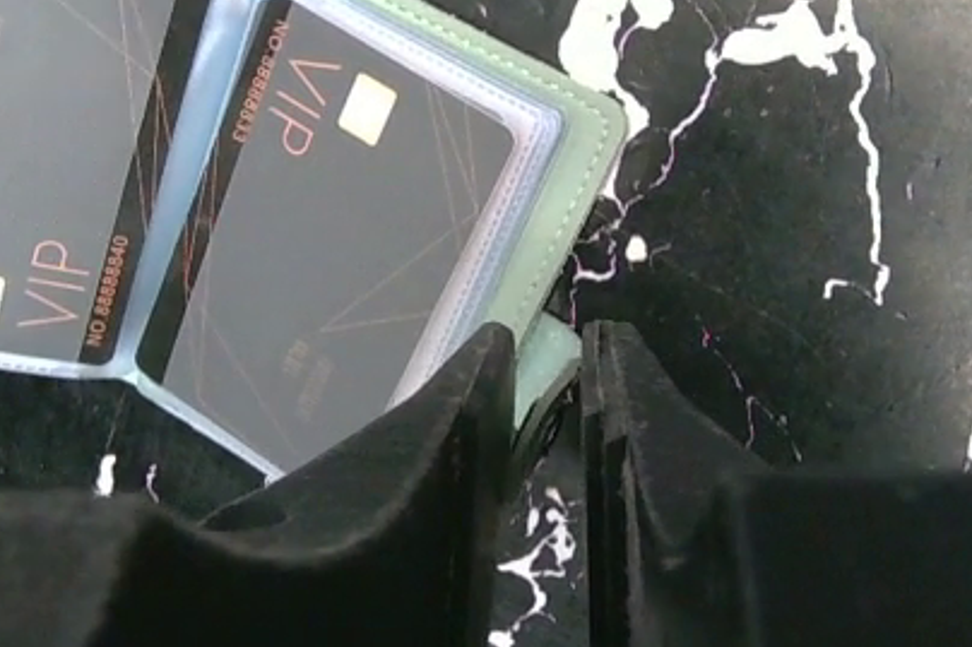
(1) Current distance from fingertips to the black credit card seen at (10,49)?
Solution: 9.9 cm
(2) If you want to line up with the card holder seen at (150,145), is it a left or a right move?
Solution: left
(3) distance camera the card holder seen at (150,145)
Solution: 16.2 cm
